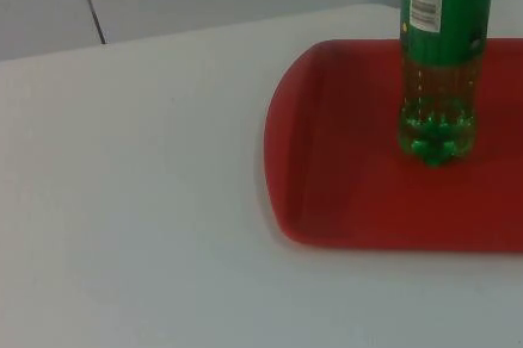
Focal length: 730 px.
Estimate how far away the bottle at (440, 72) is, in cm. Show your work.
True span ~ 5.3 cm
Edge pixels: (404, 72), (478, 74)
Span in the image = sqrt((478 - 404)**2 + (74 - 72)**2) = 74 px
Depth = focal length * true span / span in the image = 730 * 5.3 / 74 = 52.3 cm
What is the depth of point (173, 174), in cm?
59.0
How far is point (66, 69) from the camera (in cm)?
69.1
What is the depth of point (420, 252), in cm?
52.5
